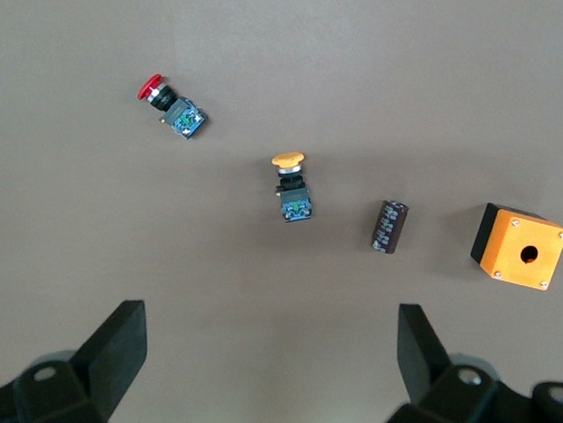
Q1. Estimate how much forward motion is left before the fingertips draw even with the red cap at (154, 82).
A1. roughly 34.4 cm

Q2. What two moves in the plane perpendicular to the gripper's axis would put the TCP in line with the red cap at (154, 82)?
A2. 15.8 cm to the left, 10.6 cm up

